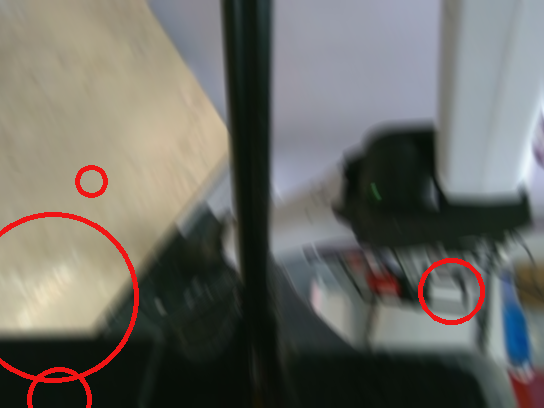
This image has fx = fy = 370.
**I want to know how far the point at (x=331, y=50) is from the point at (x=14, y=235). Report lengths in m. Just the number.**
0.494

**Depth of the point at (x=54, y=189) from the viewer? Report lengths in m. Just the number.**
0.448

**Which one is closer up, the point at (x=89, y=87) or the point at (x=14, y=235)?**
point at (x=14, y=235)

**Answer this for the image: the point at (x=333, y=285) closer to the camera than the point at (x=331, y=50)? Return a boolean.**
False

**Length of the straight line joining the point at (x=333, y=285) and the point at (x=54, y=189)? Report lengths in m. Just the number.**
0.683

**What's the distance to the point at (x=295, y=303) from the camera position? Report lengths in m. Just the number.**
0.096

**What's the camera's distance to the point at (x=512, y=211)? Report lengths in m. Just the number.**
0.249

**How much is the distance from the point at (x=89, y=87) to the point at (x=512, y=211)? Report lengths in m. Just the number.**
0.517

